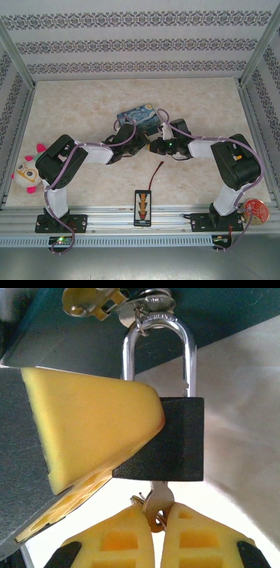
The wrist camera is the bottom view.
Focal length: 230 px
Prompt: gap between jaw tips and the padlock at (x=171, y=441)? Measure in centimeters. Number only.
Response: 3.8

